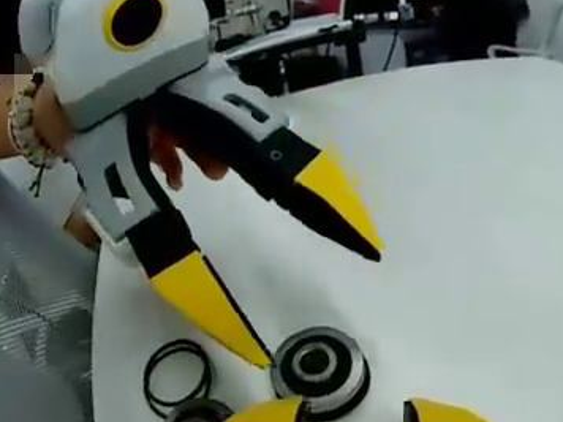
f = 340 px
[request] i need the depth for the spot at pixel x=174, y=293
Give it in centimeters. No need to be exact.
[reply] 11 cm
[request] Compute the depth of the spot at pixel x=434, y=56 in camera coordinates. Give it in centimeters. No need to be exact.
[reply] 164 cm
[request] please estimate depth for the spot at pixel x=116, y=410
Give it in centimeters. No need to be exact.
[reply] 15 cm
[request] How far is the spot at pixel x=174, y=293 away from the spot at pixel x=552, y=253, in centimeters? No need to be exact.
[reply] 22 cm
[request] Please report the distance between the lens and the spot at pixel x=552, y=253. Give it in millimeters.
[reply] 161 mm
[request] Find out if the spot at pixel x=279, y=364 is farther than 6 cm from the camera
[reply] Yes
